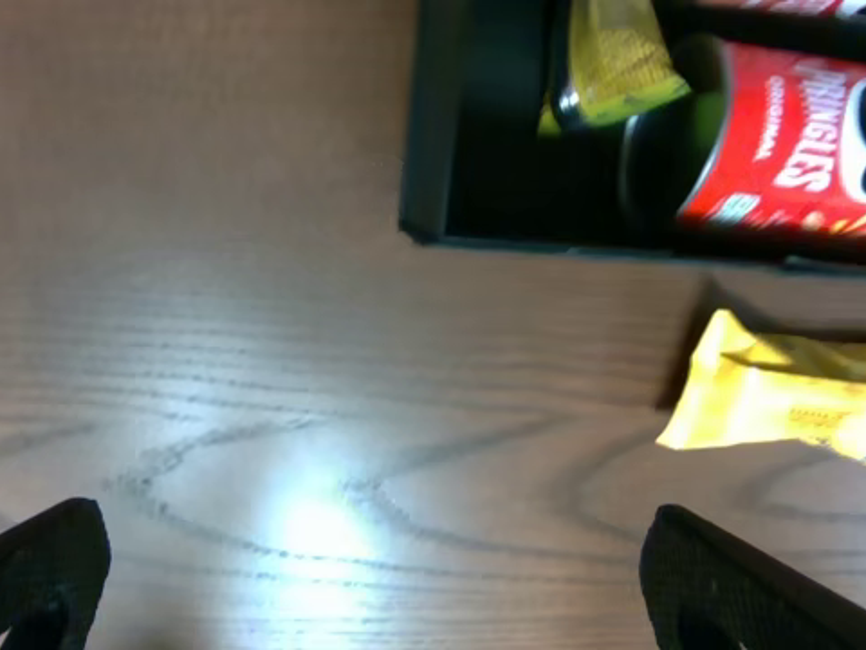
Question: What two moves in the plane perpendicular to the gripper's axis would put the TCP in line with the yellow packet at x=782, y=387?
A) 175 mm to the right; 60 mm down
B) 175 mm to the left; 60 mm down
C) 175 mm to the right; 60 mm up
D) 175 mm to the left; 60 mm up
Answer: A

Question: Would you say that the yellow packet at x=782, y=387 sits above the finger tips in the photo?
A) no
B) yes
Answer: B

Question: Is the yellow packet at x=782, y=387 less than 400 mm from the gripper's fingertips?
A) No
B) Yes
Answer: B

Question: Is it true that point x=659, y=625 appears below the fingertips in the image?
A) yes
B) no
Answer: A

